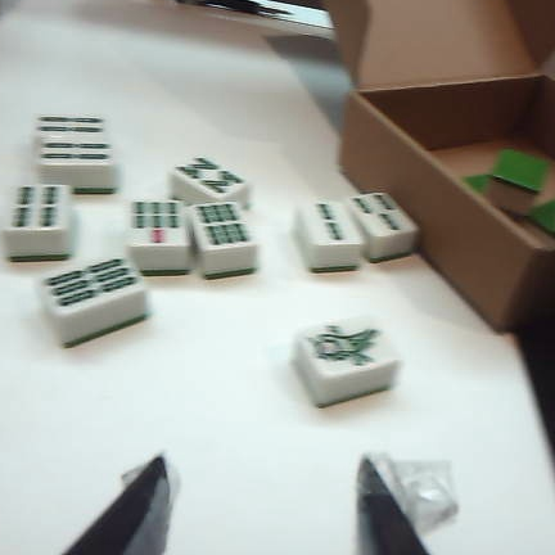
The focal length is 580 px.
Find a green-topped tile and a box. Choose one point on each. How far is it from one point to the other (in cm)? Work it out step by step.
Green-topped tile: pixel (523, 170), depth: about 38.6 cm
Box: pixel (450, 25), depth: about 48.5 cm
Difference across the image: about 13.6 cm
Depth difference = 48.5 - 38.6 = 9.9 cm
Straight-line distance = sqrt(difference across the image^2 + depth difference^2) = sqrt(13.6^2 + 9.9^2) = 16.8 cm
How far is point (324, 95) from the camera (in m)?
0.544
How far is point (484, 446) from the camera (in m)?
0.269
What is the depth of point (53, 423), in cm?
24.4
